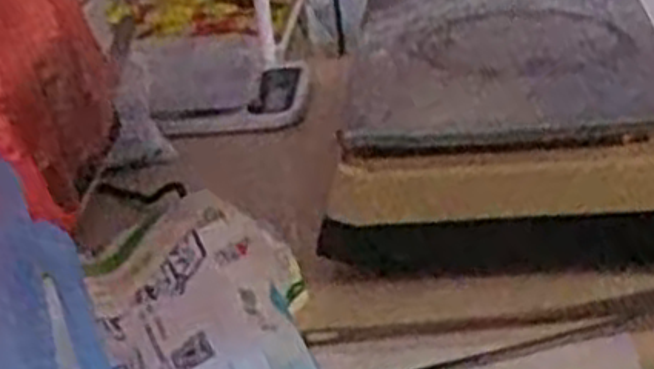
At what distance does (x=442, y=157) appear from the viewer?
0.725 metres

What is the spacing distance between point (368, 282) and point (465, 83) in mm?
157

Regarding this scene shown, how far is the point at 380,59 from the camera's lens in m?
0.823

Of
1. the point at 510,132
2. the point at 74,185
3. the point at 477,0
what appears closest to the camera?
the point at 510,132

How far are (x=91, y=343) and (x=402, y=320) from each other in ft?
0.808

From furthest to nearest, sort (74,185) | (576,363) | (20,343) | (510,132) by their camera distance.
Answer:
1. (74,185)
2. (510,132)
3. (576,363)
4. (20,343)

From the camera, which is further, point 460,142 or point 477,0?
point 477,0

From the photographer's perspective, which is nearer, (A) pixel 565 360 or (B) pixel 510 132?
(A) pixel 565 360

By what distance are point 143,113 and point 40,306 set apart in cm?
46.8

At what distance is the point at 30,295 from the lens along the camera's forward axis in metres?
0.504

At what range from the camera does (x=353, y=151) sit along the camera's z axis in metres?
0.723

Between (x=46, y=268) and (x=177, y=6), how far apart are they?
0.962 meters

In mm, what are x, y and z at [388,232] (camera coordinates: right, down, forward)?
(41, 32, 737)

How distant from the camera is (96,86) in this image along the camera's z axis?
844 mm

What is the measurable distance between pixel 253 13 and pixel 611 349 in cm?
89.7

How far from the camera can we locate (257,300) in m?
0.641

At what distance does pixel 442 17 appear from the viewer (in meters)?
0.926

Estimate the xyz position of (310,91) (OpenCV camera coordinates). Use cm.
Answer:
(-1.6, -9.5, 114.0)

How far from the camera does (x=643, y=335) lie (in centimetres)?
66.4

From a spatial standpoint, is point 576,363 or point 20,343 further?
point 576,363

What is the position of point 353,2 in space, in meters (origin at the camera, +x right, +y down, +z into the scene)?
(0.038, -0.259, 1.585)

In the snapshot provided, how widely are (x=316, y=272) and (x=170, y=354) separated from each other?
0.171m

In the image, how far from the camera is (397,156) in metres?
0.727
